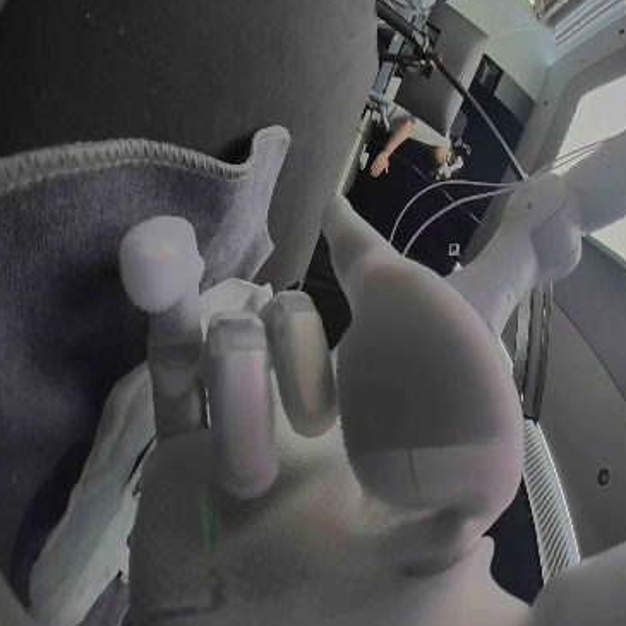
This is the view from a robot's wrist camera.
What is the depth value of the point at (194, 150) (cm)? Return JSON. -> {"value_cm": 8.0}
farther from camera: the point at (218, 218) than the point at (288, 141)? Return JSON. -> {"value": false}
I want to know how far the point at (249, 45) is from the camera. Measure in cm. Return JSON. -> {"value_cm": 7.2}
